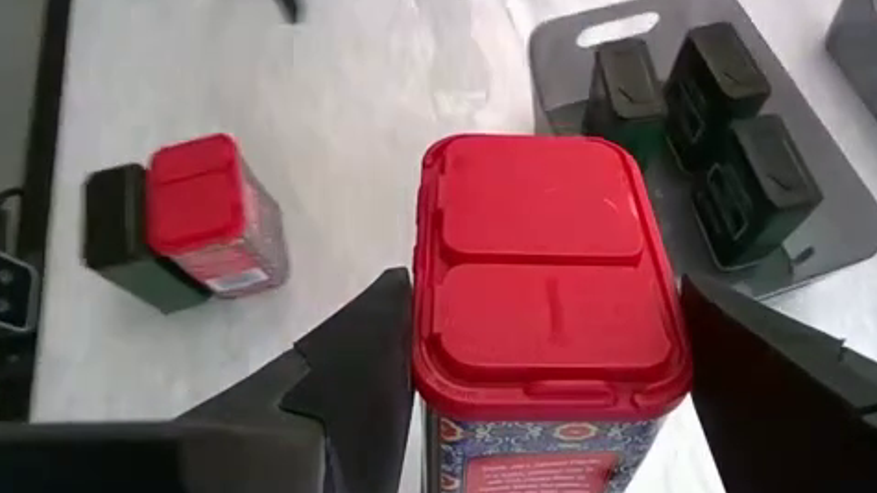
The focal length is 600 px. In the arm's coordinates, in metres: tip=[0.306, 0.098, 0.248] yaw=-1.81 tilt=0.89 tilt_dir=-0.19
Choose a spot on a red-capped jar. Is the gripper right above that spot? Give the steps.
Red-capped jar: at (545, 294)
Spot straight below the gripper: (549, 296)
Offset right in the image ≈ -0.001 m
Offset up in the image ≈ -0.004 m
Image right, in the arm's axes = (cos(yaw), sin(yaw)) = (cos(-1.81), sin(-1.81)) = (-0.237, -0.972)
Image up, in the arm's axes = (-sin(yaw), cos(yaw)) = (0.972, -0.237)
Move = offset right · image right + offset up · image up = -0.001 · (-0.237, -0.972) + (-0.004) · (0.972, -0.237) = (-0.004, 0.002) m
Target = tip + move = (0.306, 0.098) + (-0.004, 0.002) = (0.302, 0.100) m
Distance to move = √((-0.004)² + 0.002²) = 0.004 m
Lined up (within 0.02 m)? 0.004 < 0.02, so yes
